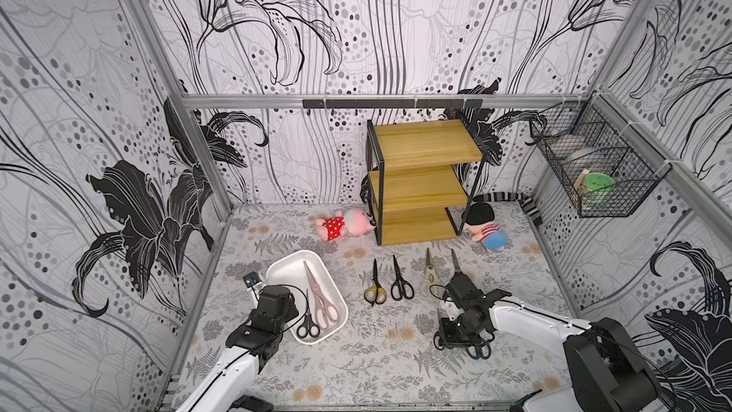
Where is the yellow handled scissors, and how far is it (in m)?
(376, 294), 0.980 m
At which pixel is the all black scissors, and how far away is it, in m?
(401, 288), 1.003 m
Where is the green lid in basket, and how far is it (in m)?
(593, 181), 0.812 m
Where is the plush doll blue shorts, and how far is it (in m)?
(479, 217), 1.088 m
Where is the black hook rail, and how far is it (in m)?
(306, 104), 0.931 m
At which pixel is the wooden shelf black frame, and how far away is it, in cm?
(423, 177), 109.3 cm
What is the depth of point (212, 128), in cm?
102.7
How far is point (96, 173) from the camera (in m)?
0.660
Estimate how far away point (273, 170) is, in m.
1.157
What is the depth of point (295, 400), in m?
0.807
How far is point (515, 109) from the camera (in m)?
0.984
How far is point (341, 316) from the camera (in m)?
0.941
